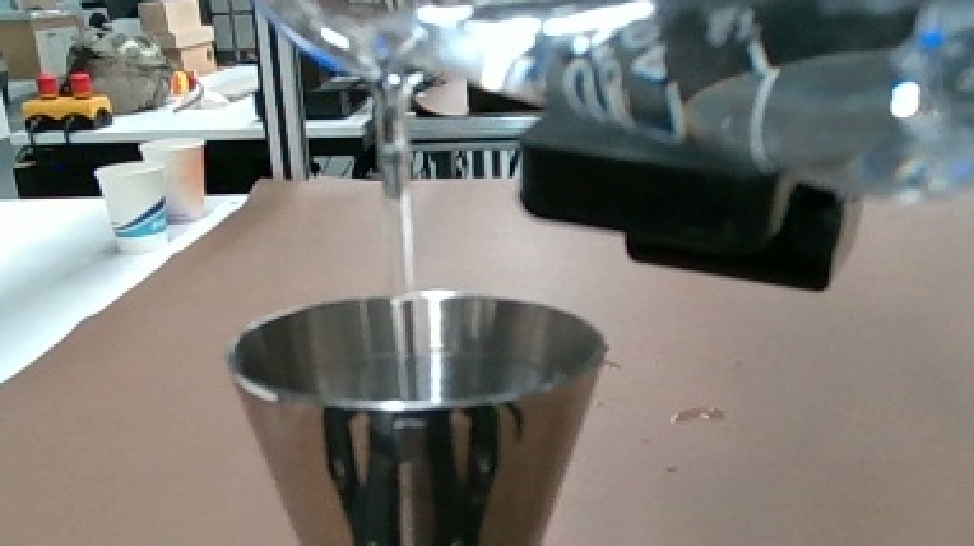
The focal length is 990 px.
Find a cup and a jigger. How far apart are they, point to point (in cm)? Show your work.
Cup: pixel (182, 156), depth ≈ 109.9 cm
Jigger: pixel (419, 417), depth ≈ 10.3 cm
Difference in the image plane ≈ 41.3 cm
Depth difference = 109.9 − 10.3 = 99.6 cm
Total distance = √(difference in the image plane² + depth difference²) = √(41.3² + 99.6²) = 107.8 cm
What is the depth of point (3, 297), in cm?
89.0
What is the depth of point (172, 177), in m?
1.084
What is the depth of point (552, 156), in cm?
17.1
